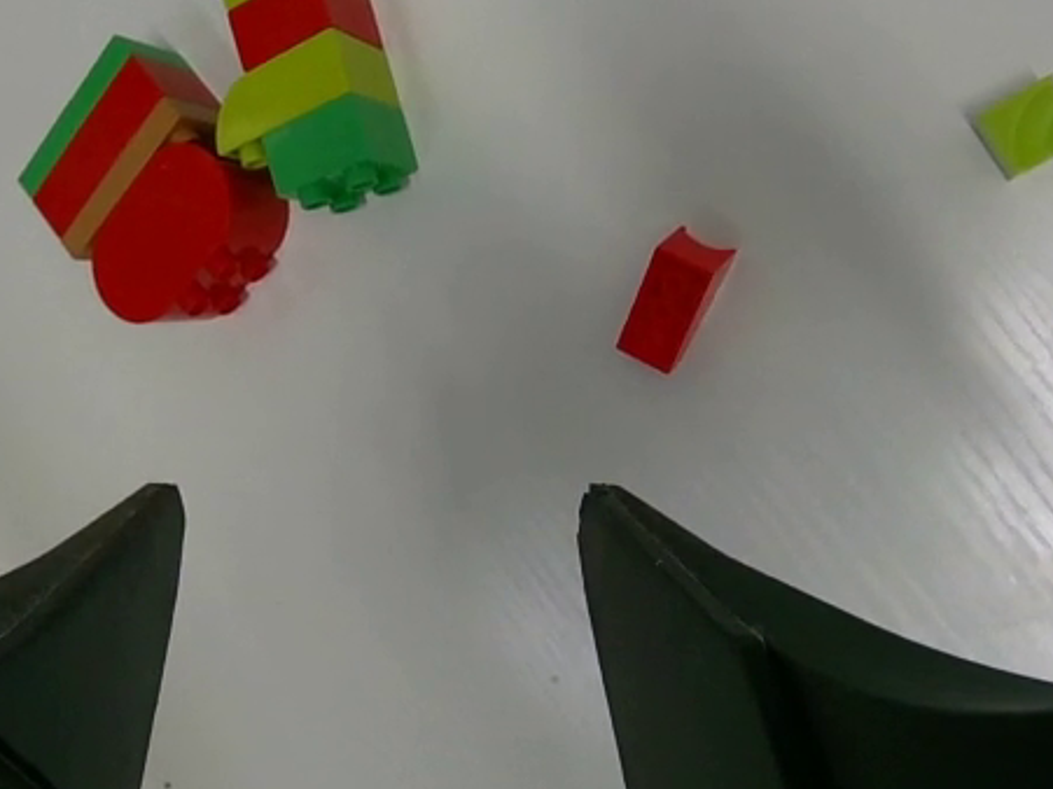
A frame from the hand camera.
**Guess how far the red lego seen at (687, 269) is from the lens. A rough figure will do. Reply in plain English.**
In this image, the depth of the red lego seen at (687, 269) is roughly 23 cm.

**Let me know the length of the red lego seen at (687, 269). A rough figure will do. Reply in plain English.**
Taking its longest dimension, the red lego seen at (687, 269) measures about 3 cm.

